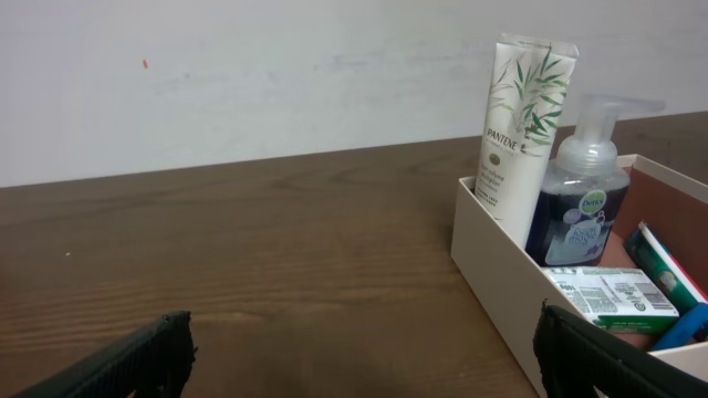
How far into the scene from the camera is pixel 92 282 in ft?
1.21

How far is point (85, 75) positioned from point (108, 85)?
0.099 feet

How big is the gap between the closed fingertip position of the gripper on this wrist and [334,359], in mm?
205

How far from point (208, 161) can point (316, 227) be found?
0.28 meters

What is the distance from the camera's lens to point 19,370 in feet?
0.93

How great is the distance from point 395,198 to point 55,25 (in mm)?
507

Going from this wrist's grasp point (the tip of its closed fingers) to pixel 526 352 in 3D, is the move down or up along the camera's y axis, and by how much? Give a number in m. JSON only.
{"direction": "down", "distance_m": 0.073}

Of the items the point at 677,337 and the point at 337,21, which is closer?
the point at 677,337

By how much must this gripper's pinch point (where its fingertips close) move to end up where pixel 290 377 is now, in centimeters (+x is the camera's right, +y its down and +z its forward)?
(-4.9, 9.9, 17.2)

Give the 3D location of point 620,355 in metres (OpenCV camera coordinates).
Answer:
(0.049, 0.029, 0.067)

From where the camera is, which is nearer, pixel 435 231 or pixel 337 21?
pixel 435 231

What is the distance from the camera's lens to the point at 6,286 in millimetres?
370

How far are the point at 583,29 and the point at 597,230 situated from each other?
1.409 ft

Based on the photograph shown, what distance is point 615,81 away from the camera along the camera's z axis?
62.8 cm

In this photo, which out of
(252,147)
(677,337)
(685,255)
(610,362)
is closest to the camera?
(610,362)

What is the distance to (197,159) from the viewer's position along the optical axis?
1.949ft

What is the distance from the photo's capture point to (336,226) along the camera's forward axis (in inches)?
17.03

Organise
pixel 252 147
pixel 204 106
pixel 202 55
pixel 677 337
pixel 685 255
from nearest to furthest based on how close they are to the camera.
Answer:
pixel 677 337
pixel 685 255
pixel 202 55
pixel 204 106
pixel 252 147

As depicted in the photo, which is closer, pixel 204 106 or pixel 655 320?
pixel 655 320

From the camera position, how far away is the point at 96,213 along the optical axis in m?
0.48

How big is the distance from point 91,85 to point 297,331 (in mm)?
483

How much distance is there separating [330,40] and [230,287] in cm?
37.8

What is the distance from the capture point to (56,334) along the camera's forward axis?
0.31 metres

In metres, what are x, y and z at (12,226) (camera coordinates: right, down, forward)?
(-0.456, 0.035, 0.471)

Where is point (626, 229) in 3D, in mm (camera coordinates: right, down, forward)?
(282, 31, 372)

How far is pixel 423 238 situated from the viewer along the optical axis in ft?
1.33

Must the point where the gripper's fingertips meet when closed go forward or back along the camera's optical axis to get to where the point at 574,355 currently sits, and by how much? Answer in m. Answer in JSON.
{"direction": "back", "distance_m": 0.017}
